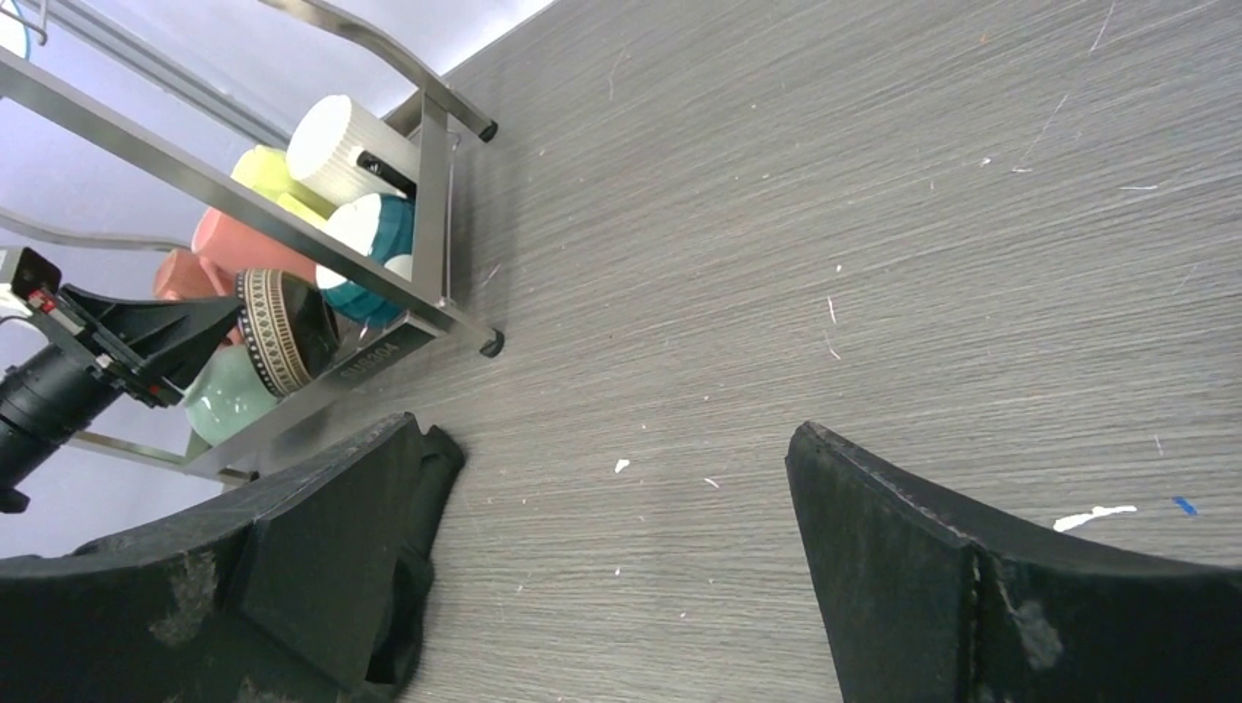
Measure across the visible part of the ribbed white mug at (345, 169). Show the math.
Physical span ~ 8.2 cm
Endpoints: (325, 197), (381, 120)
Apparent span = sqrt((381 - 325)**2 + (197 - 120)**2) = 95 px
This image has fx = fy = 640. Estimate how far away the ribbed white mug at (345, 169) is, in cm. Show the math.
Depth = focal length * physical span / apparent span = 640 * 8.2 / 95 = 55.2 cm
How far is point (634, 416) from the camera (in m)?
0.396
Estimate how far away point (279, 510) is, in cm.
9.0
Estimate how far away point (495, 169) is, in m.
0.613
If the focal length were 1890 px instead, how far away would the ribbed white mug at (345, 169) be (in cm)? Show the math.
Depth = focal length * physical span / apparent span = 1890 * 8.2 / 95 = 163.1 cm
